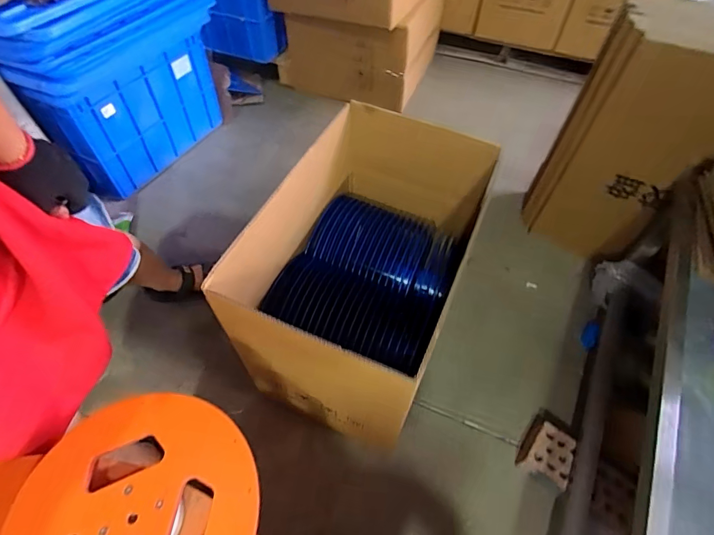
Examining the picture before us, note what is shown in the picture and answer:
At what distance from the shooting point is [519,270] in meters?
1.311

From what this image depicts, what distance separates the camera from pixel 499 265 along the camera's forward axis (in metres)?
1.325

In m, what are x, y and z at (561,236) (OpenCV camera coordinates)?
(0.693, -0.106, 1.363)

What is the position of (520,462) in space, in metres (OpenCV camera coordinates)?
(0.379, 0.451, 0.929)

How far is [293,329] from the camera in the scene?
591mm

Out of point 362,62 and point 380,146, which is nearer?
point 380,146

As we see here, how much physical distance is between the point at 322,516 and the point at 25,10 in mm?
1432

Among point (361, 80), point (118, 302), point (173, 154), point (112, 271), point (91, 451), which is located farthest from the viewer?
point (361, 80)

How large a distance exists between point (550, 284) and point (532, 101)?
4.000 feet

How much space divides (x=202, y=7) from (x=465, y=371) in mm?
1416

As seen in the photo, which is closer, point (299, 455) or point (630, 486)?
point (630, 486)

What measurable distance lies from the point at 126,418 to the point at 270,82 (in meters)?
1.714

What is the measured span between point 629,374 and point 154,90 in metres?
1.661

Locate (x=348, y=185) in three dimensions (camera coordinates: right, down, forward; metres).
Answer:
(-0.025, -0.227, 1.106)

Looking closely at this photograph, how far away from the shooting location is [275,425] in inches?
42.41

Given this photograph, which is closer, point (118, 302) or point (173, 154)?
point (118, 302)

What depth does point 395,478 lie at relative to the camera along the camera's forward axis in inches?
37.82

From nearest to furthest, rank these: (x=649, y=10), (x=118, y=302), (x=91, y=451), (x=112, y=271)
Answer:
(x=91, y=451) < (x=112, y=271) < (x=649, y=10) < (x=118, y=302)

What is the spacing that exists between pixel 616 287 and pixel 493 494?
2.114ft

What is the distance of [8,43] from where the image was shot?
930 millimetres

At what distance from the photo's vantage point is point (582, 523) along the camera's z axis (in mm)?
877

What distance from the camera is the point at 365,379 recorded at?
1.956ft

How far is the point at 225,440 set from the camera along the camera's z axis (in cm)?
49.7
